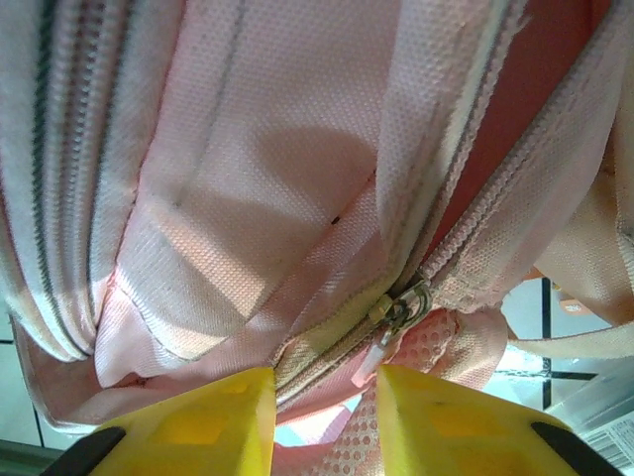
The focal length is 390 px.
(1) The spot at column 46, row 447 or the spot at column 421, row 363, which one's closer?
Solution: the spot at column 421, row 363
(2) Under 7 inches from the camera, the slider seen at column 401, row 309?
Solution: yes
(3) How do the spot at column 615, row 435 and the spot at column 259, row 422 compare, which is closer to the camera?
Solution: the spot at column 259, row 422
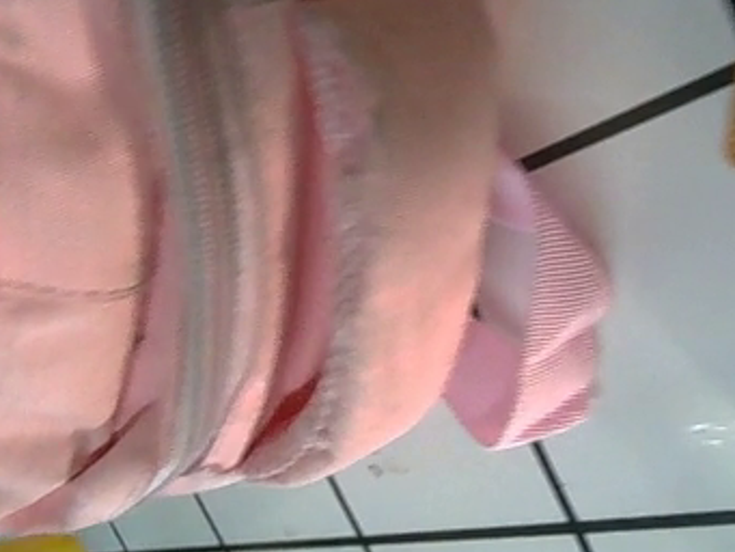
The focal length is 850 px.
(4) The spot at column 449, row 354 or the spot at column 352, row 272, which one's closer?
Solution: the spot at column 352, row 272
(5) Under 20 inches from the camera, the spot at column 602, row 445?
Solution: yes
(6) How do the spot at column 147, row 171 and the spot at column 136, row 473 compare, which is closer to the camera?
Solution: the spot at column 147, row 171
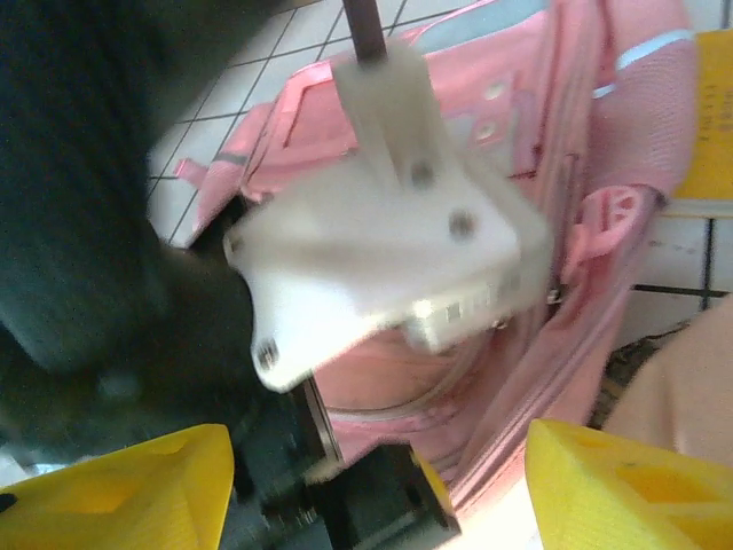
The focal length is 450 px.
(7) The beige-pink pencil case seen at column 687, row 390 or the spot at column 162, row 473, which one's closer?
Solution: the spot at column 162, row 473
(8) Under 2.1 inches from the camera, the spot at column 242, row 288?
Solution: no
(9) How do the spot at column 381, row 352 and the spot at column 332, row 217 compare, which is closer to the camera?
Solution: the spot at column 332, row 217
